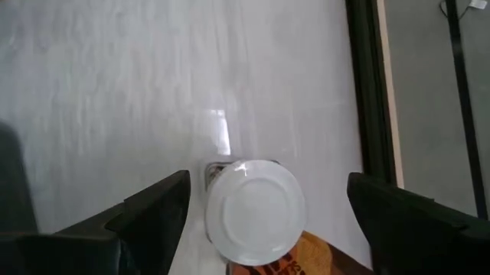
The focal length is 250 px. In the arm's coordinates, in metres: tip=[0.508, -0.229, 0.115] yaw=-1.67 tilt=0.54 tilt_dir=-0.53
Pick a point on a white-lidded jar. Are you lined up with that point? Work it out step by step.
White-lidded jar: pixel (255, 211)
Spot straight below the gripper: (271, 180)
Gap right in the image ≈ -0.008 m
Gap up in the image ≈ -0.013 m
Image right, in the arm's axes = (cos(yaw), sin(yaw)) = (cos(-1.67), sin(-1.67)) = (-0.099, -0.995)
Image up, in the arm's axes = (-sin(yaw), cos(yaw)) = (0.995, -0.099)
Move = gap right × image right + gap up × image up = -0.008 × (-0.099, -0.995) + (-0.013) × (0.995, -0.099) = (-0.012, 0.009) m
Goal = tip + move = (0.508, -0.229) + (-0.012, 0.009) = (0.496, -0.220) m
Length of the move = √((-0.012)² + 0.009²) = 0.015 m
Lined up (within 0.02 m)? 0.015 < 0.02, so yes
